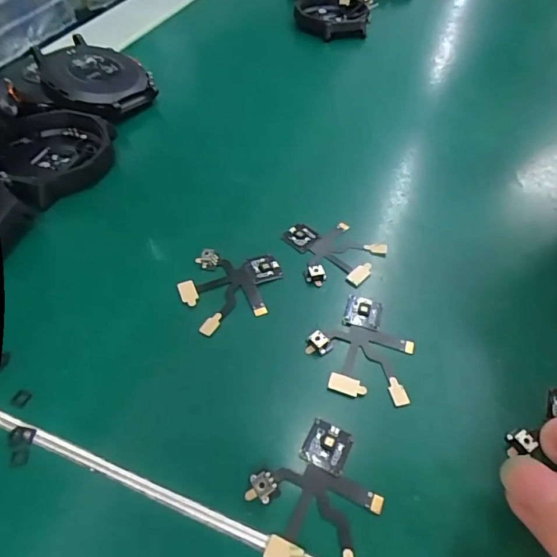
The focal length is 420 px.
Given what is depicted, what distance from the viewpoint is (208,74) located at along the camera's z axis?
0.478 meters

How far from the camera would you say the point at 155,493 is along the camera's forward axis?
4.14 inches

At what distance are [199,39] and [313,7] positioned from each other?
155mm

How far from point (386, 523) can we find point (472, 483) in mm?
25

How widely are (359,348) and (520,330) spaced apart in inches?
2.19

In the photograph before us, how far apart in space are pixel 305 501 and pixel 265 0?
1.511 feet

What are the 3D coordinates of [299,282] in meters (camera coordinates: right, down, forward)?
(0.007, 0.002, 0.149)

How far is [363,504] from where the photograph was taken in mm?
105

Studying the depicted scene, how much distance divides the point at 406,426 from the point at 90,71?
209 millimetres

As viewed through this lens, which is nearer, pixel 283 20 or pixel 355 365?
pixel 355 365

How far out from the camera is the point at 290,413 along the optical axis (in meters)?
0.119

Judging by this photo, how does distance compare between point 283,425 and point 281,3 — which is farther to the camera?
point 281,3

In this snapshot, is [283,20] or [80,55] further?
[283,20]

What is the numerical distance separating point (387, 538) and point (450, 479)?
23mm

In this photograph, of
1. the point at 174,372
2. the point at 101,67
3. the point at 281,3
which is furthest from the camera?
the point at 281,3

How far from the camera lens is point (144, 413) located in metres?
0.118

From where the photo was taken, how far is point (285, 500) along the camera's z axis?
0.344 feet

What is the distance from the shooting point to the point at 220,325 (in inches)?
5.34

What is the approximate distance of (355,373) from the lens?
12.7cm

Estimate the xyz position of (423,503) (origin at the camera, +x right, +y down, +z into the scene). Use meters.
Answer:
(0.036, 0.057, 0.106)

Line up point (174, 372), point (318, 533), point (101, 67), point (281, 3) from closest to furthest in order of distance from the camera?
1. point (318, 533)
2. point (174, 372)
3. point (101, 67)
4. point (281, 3)

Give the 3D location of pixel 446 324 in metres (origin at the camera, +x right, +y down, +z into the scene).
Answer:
(0.056, 0.015, 0.141)

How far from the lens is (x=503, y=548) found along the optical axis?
100 mm
